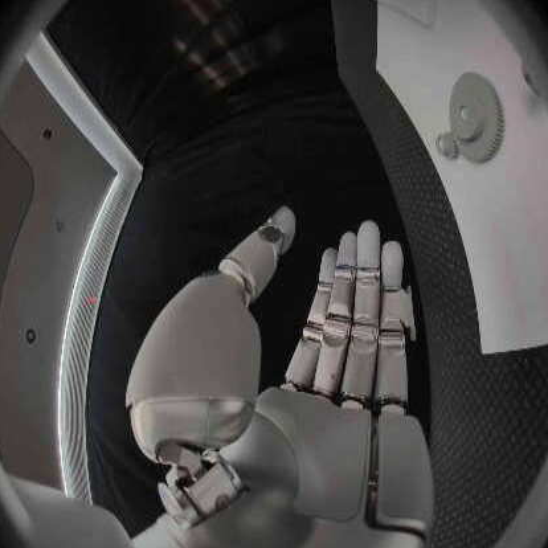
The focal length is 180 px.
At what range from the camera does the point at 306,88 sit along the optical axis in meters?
0.858

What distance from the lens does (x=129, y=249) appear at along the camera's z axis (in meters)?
1.024

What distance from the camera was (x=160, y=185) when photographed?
41.59 inches

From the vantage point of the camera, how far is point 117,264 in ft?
3.422

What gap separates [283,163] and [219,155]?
1.352 feet

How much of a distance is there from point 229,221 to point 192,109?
2.862 feet

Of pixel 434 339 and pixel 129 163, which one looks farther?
pixel 129 163

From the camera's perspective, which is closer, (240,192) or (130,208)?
(240,192)

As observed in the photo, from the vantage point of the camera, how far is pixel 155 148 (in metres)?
1.161

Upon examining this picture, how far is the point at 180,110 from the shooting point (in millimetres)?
997

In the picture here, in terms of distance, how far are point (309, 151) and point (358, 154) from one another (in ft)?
0.720

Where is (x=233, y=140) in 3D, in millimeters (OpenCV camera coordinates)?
(-230, -612, 917)

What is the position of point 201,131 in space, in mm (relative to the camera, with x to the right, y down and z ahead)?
(-495, -791, 1046)

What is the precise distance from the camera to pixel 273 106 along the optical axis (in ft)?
2.936

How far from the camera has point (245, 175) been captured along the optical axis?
82.2 cm

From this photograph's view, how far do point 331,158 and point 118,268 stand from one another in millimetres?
1466

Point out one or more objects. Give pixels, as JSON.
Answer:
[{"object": "gear", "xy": [477, 102]}]

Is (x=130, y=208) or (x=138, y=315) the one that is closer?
(x=138, y=315)
